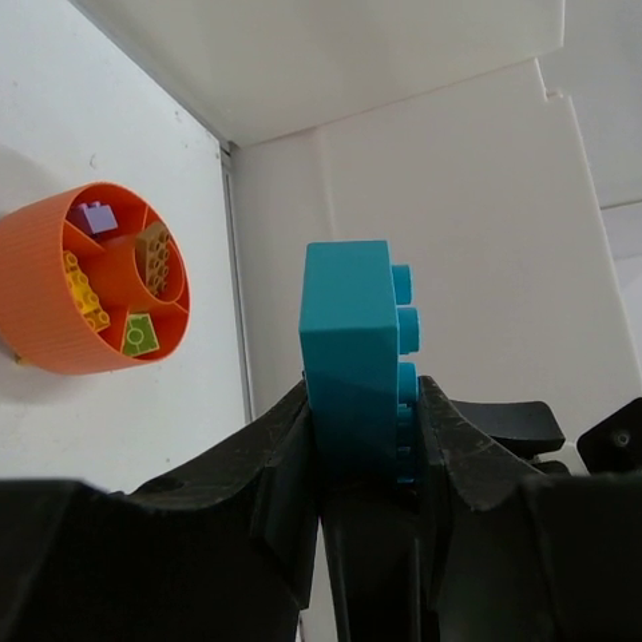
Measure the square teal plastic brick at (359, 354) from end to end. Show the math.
Physical size ≈ 5.7 cm
Opposite edges: (359, 242), (359, 475)
Size in pixels = 475 - 242 = 233 px
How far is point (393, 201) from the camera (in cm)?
84.3
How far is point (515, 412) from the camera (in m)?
0.220
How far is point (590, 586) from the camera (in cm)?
3.0
